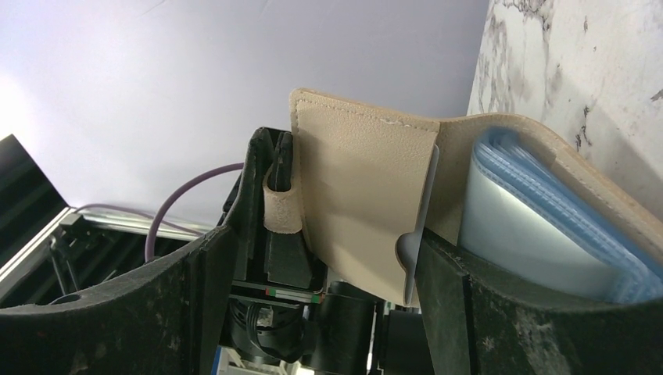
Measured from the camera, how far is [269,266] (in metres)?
0.164

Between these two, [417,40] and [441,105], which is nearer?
[417,40]

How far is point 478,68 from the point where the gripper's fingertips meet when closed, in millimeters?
278

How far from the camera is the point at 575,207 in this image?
0.258ft

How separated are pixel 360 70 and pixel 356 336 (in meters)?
0.326

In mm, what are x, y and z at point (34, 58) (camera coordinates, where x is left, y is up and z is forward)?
(502, 221, 564)

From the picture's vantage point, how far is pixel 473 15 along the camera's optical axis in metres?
0.372

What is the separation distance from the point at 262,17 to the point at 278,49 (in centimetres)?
4.4

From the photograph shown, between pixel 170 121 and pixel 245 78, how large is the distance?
19.1 cm

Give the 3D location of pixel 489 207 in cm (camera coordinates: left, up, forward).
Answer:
(-4.6, -0.5, 9.9)

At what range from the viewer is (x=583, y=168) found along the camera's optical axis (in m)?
0.083

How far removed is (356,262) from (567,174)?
0.088 metres

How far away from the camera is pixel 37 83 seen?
605 mm

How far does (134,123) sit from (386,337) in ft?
1.903

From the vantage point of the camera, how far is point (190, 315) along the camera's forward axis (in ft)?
0.332

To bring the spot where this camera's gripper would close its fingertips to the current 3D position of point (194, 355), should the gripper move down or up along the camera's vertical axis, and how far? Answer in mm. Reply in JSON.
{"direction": "down", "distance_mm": 32}

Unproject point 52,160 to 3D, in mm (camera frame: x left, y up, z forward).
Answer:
(641, 66, 765)

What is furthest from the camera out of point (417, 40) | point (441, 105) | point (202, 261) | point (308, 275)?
point (441, 105)

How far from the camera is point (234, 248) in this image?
0.480 feet

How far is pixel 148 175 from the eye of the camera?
0.721 m

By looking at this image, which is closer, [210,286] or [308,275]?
[210,286]

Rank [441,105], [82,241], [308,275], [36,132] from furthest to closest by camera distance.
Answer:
[82,241] → [36,132] → [441,105] → [308,275]

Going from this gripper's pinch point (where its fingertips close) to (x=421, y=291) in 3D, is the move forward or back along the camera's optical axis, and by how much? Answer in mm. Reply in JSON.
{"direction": "back", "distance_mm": 22}

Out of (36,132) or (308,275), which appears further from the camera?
(36,132)

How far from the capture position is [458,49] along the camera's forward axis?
401mm

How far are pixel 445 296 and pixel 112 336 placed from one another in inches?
3.31

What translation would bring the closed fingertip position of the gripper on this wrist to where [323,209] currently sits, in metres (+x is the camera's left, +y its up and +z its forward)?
(-0.001, 0.010, -0.008)
